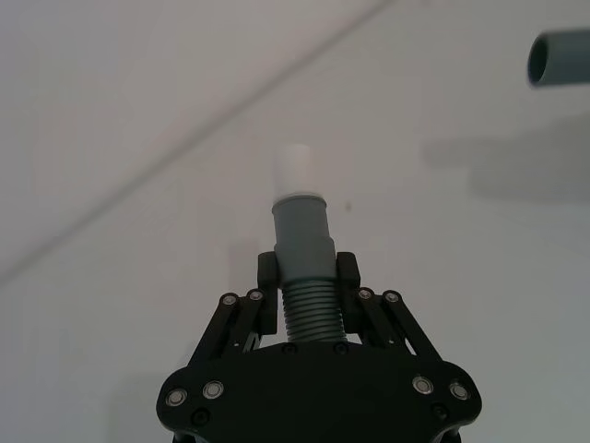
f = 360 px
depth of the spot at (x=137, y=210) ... 35 cm
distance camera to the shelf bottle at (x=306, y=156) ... Not in view
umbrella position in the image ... Not in view
